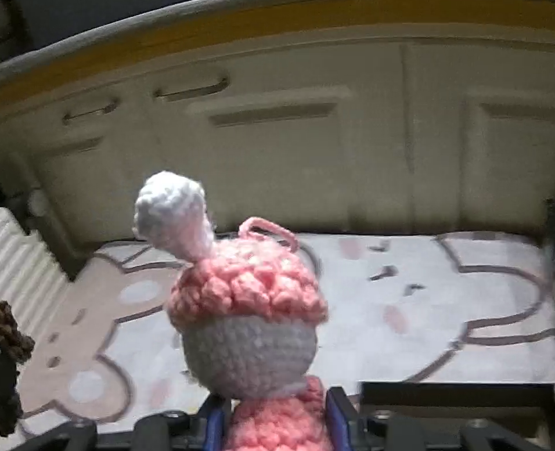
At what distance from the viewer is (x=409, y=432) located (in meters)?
0.08

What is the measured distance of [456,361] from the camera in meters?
0.44

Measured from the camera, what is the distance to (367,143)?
556mm

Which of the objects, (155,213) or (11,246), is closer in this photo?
(155,213)

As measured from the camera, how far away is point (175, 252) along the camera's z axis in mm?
117

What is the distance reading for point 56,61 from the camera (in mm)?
506

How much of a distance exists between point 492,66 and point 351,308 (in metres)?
0.35

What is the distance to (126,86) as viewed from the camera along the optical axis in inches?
22.02

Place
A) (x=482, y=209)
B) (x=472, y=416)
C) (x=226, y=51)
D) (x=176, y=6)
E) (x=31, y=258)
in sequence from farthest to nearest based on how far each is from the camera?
(x=31, y=258) → (x=482, y=209) → (x=226, y=51) → (x=176, y=6) → (x=472, y=416)

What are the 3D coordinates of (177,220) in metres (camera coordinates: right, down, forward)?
(-0.026, -0.002, 0.110)

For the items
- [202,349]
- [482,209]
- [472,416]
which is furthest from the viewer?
[482,209]

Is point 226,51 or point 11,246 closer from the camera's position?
point 226,51

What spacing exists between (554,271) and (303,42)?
1.366ft

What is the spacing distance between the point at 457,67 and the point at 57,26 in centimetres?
50.2

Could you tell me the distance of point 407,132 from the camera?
1.749 feet

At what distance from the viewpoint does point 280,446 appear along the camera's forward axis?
0.326 feet

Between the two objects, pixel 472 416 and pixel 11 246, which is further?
pixel 11 246

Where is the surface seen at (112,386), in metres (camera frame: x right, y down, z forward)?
(-0.217, 0.205, 0.506)

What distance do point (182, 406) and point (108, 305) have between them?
0.798 ft

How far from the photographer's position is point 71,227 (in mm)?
770

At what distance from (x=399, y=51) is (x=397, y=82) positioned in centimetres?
4.2

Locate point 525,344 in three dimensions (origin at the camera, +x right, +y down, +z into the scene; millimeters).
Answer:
(296, 132, 439)

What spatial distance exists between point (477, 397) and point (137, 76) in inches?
22.01
